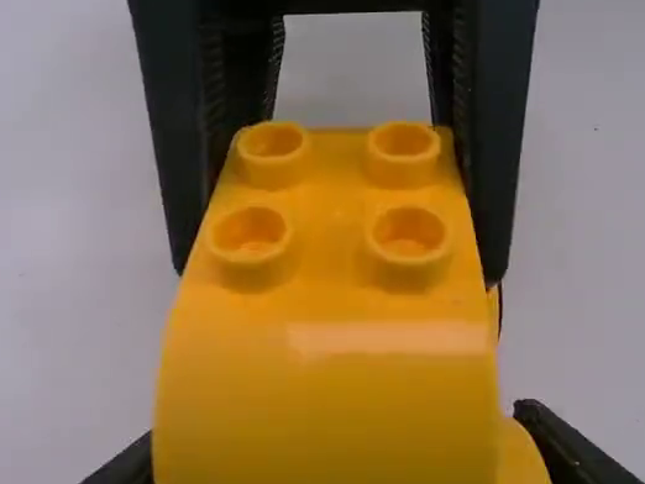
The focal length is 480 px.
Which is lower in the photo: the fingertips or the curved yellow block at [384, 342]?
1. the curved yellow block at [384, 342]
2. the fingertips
2
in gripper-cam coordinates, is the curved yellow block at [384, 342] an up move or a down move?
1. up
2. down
1
